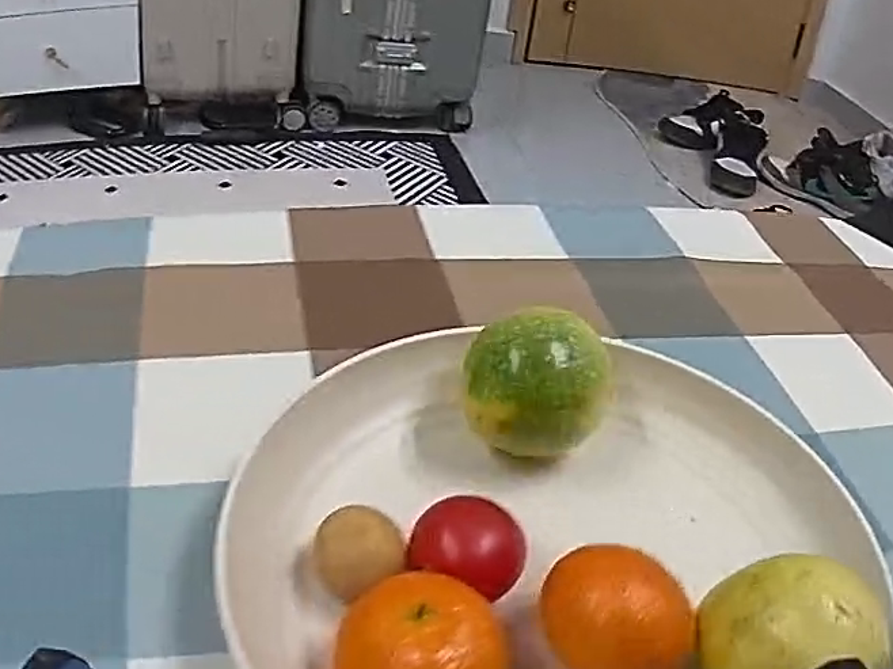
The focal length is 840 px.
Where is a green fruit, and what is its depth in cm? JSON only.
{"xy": [539, 365], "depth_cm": 31.5}
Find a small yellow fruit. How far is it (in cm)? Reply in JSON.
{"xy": [358, 548], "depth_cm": 27.4}
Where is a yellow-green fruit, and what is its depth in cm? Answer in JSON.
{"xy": [789, 616], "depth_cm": 24.0}
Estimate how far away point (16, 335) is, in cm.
37.2
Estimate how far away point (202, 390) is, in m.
0.365
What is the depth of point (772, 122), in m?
2.529
